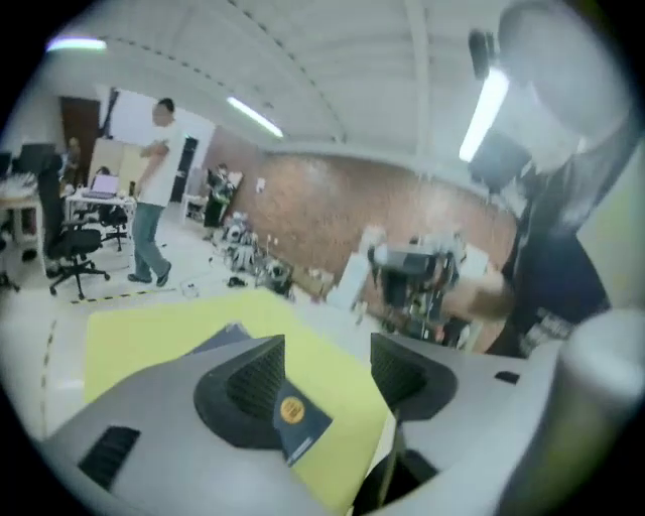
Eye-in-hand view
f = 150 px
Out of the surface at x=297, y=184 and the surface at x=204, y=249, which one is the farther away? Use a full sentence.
Depth comparison of the surface at x=297, y=184 and the surface at x=204, y=249: the farther is the surface at x=297, y=184.
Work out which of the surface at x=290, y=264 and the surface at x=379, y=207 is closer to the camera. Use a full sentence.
Comparing the surface at x=290, y=264 and the surface at x=379, y=207, the smaller distance from the camera belongs to the surface at x=379, y=207.
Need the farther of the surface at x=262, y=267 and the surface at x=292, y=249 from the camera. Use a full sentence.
Ranking the surface at x=262, y=267 and the surface at x=292, y=249 by depth, the farther comes out as the surface at x=292, y=249.
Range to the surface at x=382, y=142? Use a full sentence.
The distance from the camera to the surface at x=382, y=142 is 2.33 meters.
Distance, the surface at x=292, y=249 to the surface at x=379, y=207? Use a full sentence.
The real-world distance between the surface at x=292, y=249 and the surface at x=379, y=207 is approximately 1.91 meters.
